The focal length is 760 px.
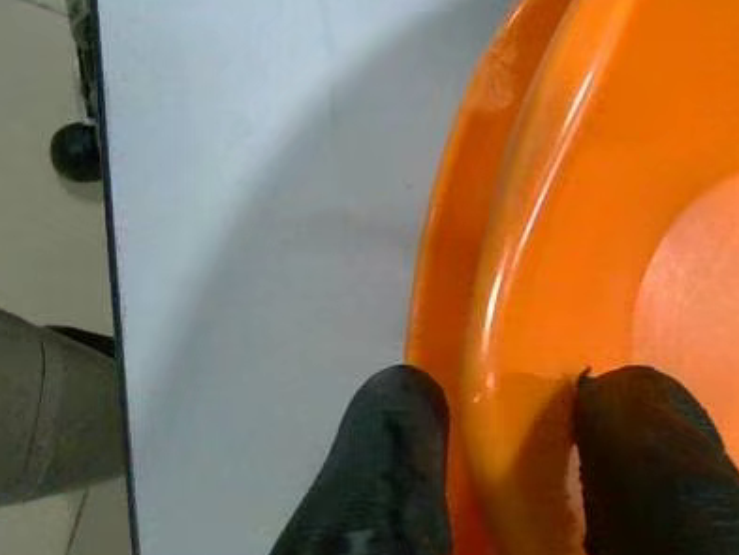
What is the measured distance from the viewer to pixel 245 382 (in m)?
0.130

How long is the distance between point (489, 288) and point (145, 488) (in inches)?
2.87

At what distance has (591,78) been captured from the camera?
83 millimetres

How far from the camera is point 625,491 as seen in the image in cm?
6.9

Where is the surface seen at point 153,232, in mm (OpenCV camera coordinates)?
(-36, -7, 134)

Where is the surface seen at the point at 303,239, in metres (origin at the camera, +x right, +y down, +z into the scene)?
(-0.011, -0.006, 0.134)

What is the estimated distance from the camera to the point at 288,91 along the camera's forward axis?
0.454 ft

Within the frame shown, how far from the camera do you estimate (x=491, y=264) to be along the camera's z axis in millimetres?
86

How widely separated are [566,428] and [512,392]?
0.010 meters

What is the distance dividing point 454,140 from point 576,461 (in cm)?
4.7

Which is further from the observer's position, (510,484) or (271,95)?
(271,95)

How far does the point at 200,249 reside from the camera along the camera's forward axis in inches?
5.21

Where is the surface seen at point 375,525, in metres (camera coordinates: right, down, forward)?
(0.000, 0.021, 0.064)

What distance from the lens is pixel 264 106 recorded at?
5.41 inches

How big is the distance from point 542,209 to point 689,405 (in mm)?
27

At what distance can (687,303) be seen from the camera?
0.413ft

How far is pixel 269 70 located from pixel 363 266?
1.49 inches

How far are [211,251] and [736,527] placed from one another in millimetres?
95

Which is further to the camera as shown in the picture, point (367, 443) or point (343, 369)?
point (343, 369)

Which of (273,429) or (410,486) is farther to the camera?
(273,429)

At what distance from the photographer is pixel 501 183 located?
0.088m
